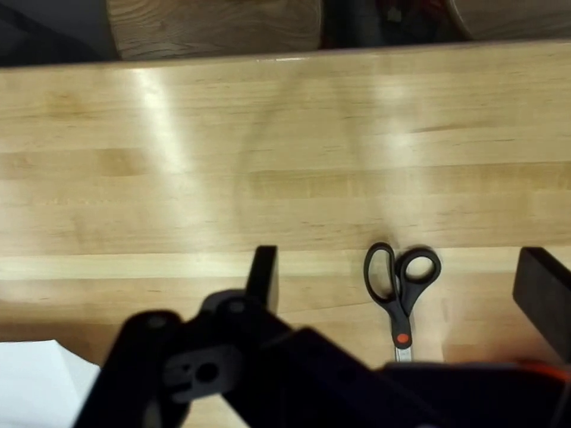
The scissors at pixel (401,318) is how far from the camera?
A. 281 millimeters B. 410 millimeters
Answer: B.
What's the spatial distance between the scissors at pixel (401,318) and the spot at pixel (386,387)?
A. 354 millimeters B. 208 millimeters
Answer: A.
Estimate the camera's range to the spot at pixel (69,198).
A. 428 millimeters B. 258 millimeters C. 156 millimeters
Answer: A.
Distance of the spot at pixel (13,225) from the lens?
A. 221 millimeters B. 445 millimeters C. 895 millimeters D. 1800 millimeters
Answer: B.
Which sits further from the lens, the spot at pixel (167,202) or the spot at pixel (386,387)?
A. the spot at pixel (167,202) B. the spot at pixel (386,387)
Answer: A.
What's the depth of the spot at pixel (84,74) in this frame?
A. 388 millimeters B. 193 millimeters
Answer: A.
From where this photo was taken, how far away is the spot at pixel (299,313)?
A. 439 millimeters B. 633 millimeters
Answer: A.
